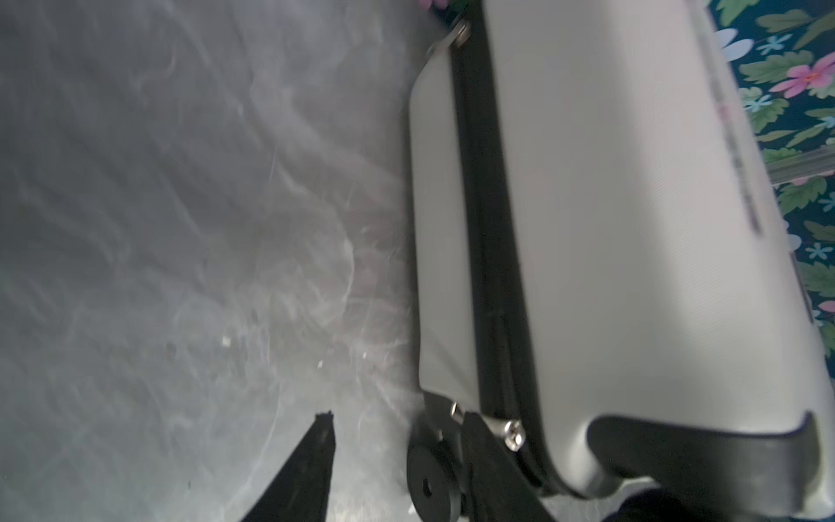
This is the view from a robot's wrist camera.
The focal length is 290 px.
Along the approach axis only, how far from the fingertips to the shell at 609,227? 2.8 in
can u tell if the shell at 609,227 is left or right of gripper right
